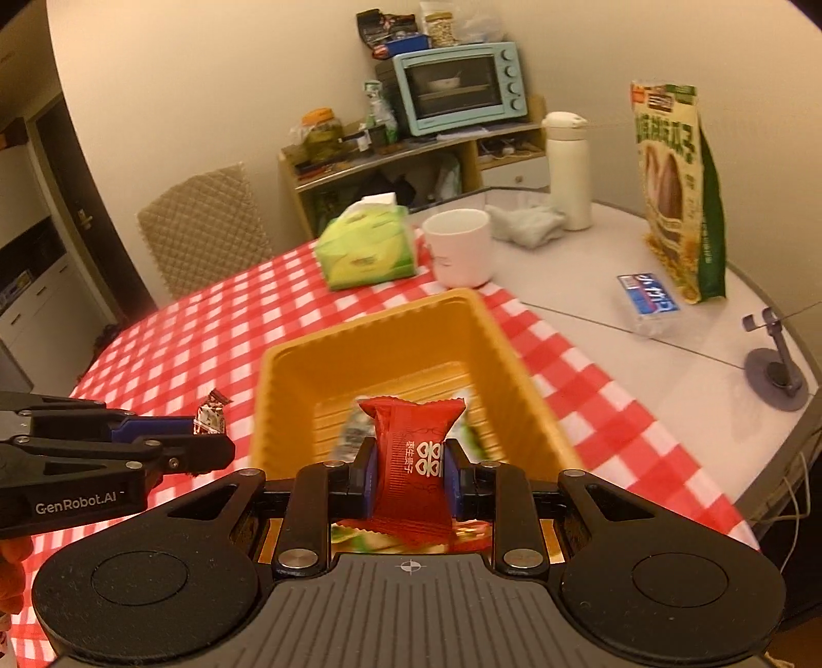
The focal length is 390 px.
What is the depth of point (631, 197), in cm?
93.7
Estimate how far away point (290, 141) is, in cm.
123.0
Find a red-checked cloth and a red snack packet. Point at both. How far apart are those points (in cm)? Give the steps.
Red-checked cloth: at (209, 339), depth ≈ 55.0 cm
Red snack packet: at (409, 504), depth ≈ 12.9 cm
Offset across the image ≈ 32.6 cm
Depth offset = 55.0 - 12.9 = 42.1 cm
Distance = √(offset across the image² + depth offset²) = √(32.6² + 42.1²) = 53.2 cm
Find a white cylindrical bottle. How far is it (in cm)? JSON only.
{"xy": [569, 156], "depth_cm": 47.9}
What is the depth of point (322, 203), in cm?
137.8
